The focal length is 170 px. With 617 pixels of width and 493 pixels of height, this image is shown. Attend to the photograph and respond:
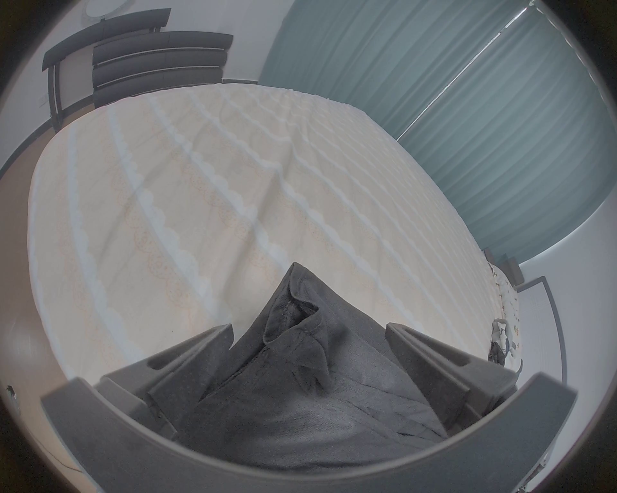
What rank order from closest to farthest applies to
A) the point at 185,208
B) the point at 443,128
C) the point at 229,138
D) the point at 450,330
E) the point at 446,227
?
1. the point at 185,208
2. the point at 229,138
3. the point at 450,330
4. the point at 446,227
5. the point at 443,128

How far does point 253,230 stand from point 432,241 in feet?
1.424

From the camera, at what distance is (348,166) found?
1.068 ft

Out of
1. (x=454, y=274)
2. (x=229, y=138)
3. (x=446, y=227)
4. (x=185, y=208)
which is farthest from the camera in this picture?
(x=446, y=227)

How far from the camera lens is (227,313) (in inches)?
4.66

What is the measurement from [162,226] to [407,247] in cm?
36.3

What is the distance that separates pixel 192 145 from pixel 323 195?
19.7 centimetres

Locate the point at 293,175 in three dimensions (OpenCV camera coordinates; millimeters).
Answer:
(-21, -104, 230)

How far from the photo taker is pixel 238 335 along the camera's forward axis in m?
0.116

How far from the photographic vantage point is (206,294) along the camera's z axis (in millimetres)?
116

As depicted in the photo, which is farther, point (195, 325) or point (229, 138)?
point (229, 138)

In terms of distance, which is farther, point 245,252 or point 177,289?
point 245,252

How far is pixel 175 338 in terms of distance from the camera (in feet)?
0.300

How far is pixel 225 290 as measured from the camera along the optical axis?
124mm

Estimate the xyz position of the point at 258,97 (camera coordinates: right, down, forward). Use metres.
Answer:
(-0.124, -0.379, 0.323)

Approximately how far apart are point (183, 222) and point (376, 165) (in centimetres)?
46.6

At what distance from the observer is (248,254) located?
0.489 ft

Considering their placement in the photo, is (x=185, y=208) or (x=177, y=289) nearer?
(x=177, y=289)

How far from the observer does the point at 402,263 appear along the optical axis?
0.258m

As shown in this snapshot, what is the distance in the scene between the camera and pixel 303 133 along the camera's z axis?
0.315m

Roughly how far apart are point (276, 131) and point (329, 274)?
282mm

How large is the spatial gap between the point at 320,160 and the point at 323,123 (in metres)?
0.232

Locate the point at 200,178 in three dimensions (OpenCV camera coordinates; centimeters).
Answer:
(-12.0, -7.6, 15.8)
